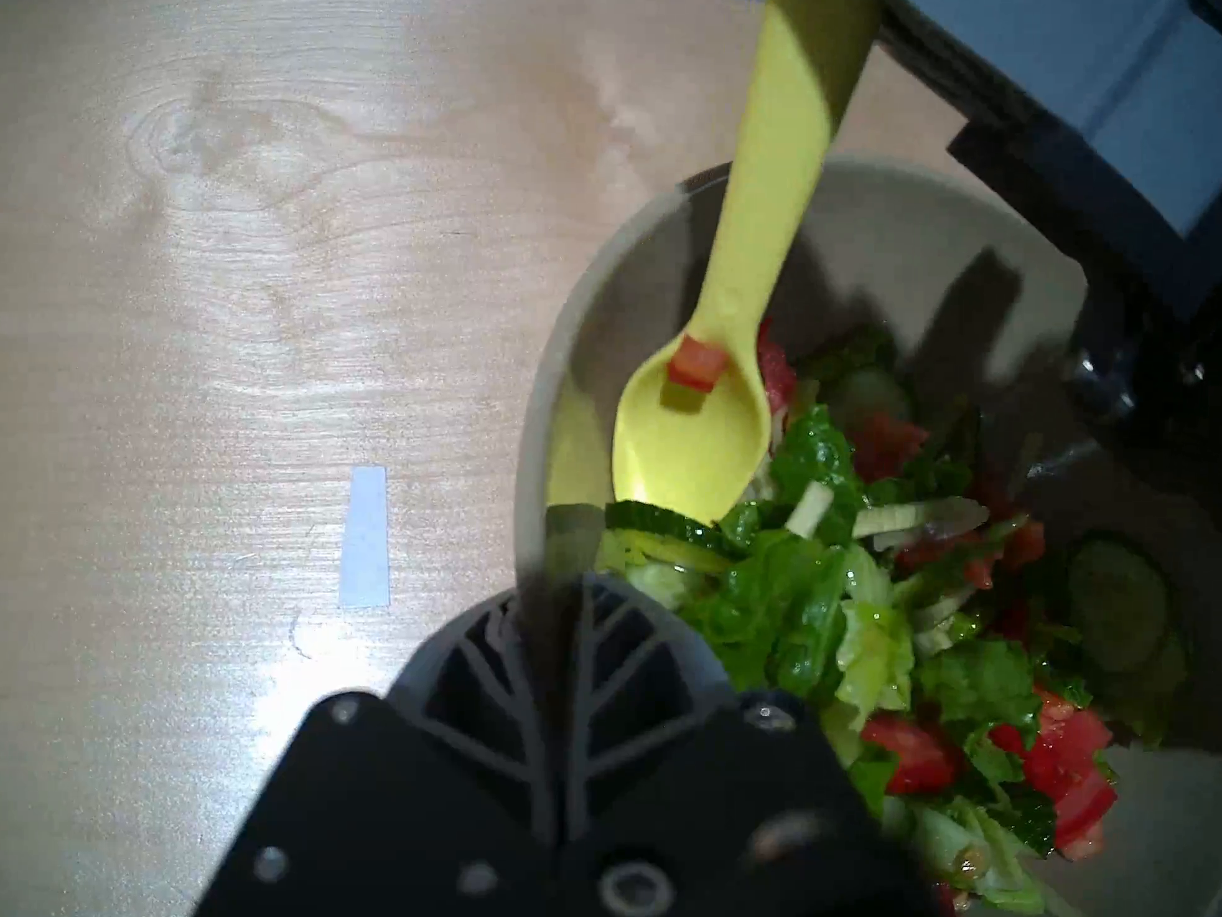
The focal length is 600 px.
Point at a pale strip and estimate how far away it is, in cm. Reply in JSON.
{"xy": [365, 536], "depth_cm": 17.2}
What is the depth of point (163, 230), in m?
0.205
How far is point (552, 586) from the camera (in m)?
0.114
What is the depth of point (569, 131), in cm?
26.9
